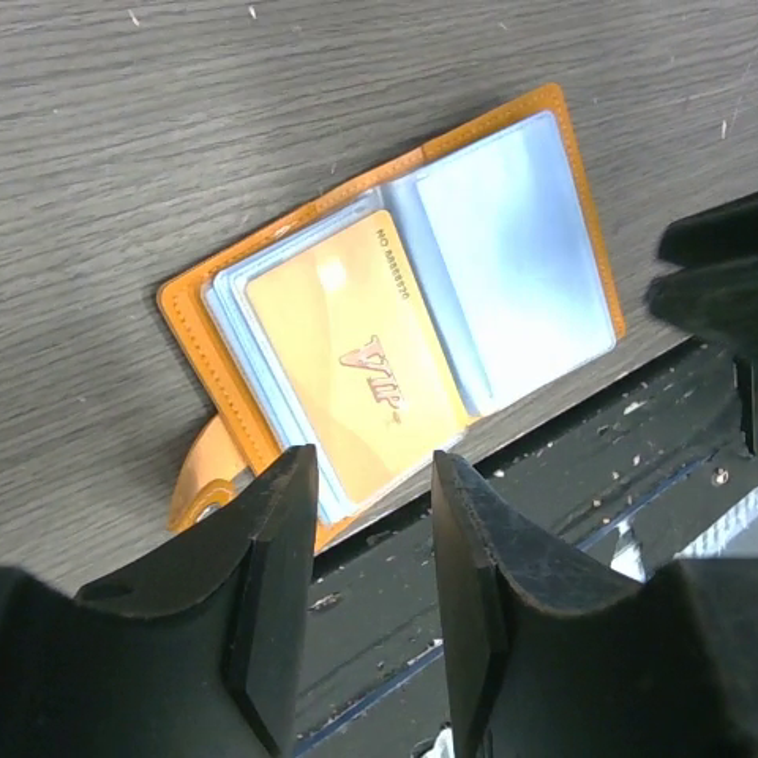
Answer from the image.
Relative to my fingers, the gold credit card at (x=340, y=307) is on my left.
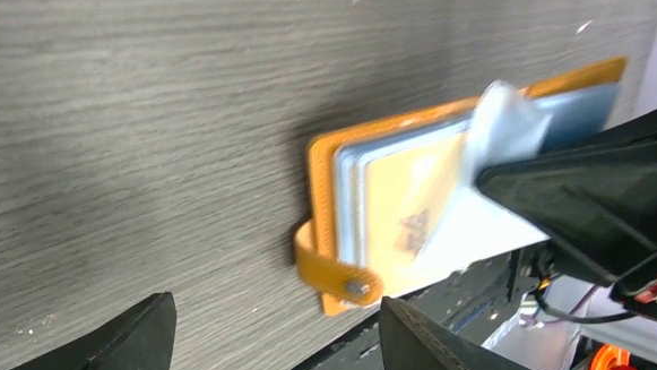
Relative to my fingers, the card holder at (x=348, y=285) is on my right.
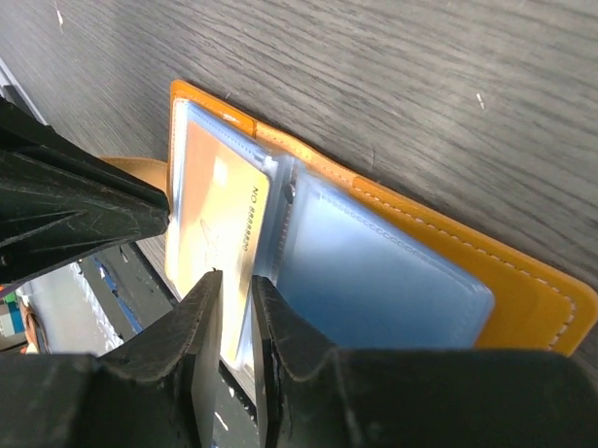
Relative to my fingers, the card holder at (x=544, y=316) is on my right.
